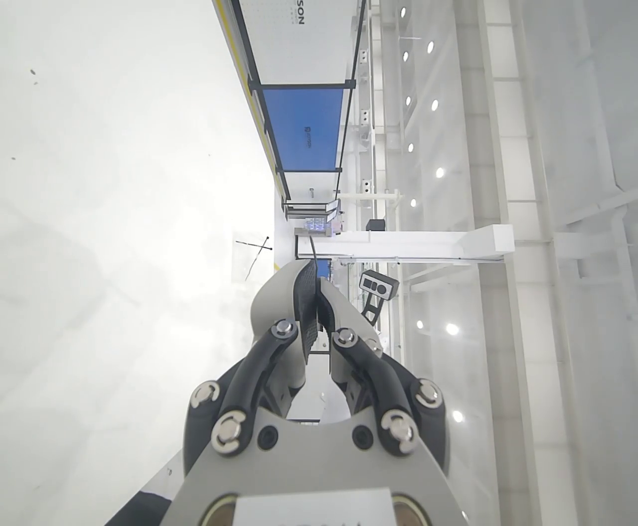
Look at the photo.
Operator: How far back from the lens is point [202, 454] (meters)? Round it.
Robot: ~0.06 m
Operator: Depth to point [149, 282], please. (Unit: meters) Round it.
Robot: ~0.20 m
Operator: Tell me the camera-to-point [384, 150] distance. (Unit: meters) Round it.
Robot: ~5.05 m
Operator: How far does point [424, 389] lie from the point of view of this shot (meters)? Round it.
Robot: ~0.07 m
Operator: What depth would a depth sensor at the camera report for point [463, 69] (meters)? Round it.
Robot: ~3.73 m
